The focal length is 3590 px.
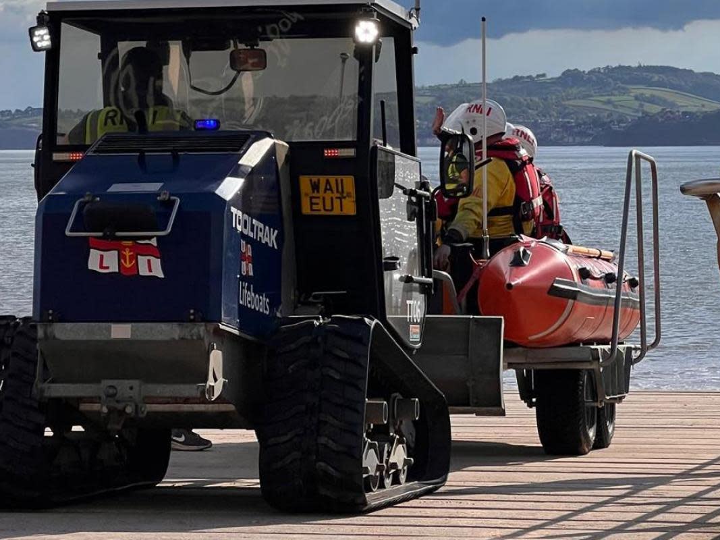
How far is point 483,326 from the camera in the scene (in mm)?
17560

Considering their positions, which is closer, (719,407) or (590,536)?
(590,536)

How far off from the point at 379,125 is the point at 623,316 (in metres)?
6.40

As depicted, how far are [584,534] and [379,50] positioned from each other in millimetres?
3054

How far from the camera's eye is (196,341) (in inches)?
535

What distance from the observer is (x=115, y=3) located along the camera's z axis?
51.1 ft

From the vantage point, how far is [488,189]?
21.0 meters

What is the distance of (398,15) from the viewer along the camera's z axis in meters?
16.1

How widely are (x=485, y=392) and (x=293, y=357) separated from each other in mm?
3473

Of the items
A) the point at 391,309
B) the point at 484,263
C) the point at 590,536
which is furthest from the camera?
the point at 484,263

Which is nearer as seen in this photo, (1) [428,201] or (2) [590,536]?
(2) [590,536]

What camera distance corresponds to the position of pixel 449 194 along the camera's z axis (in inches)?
649

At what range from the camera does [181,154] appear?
14570 mm

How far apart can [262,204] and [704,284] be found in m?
53.0

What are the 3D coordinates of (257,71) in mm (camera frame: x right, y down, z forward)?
(-441, -854, 15416)

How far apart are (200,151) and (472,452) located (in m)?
6.40

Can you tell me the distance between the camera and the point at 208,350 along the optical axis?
13.6 metres

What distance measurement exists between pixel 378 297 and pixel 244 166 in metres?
1.39

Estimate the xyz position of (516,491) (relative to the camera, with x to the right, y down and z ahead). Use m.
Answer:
(0.71, 1.01, 16.36)

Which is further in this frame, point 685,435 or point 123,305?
point 685,435

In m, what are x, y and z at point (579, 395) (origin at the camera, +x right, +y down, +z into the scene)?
(1.23, 0.70, 20.19)

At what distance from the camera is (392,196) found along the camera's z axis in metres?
15.7

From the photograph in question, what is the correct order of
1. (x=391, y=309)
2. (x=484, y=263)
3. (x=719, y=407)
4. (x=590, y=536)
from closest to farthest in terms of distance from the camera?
(x=590, y=536) → (x=391, y=309) → (x=484, y=263) → (x=719, y=407)
